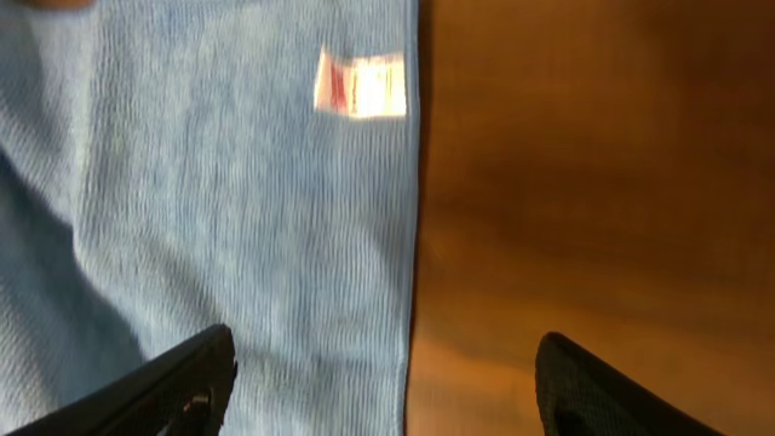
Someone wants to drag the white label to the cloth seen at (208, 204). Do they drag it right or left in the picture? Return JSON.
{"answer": "left"}
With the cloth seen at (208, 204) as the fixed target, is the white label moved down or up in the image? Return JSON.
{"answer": "down"}
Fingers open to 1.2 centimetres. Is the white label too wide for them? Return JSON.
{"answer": true}
